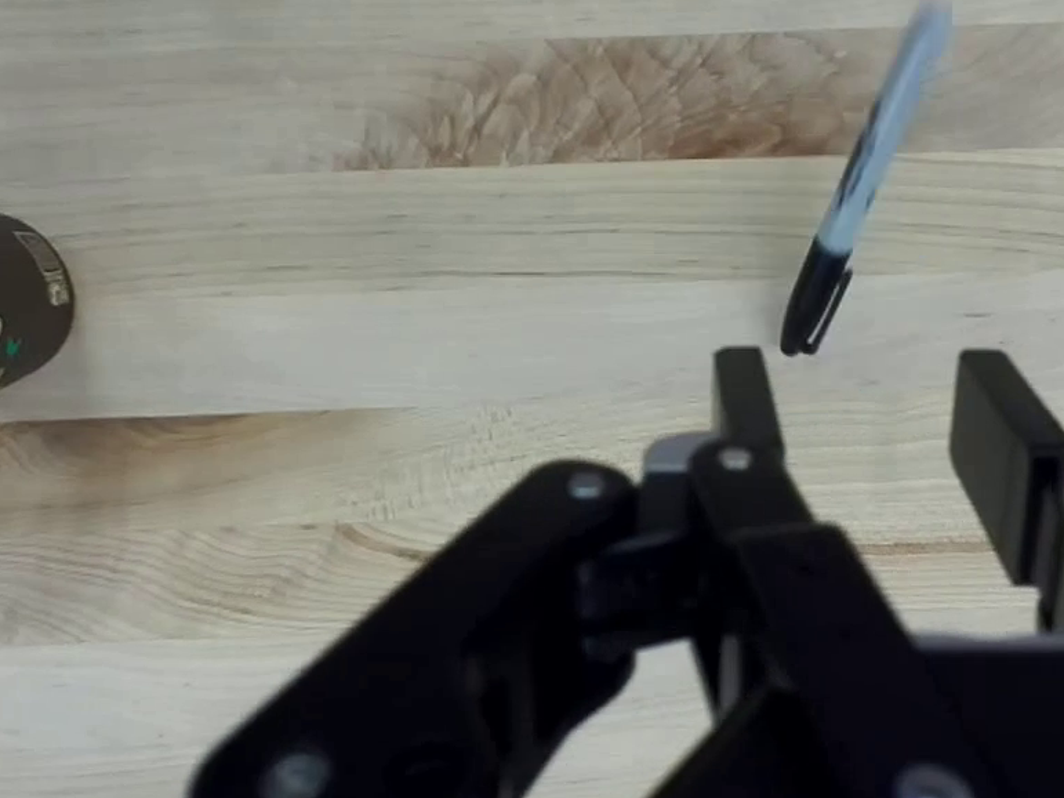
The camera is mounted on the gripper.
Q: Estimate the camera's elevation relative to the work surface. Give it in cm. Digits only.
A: 35.5
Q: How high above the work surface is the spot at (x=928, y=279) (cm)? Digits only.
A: 0.0
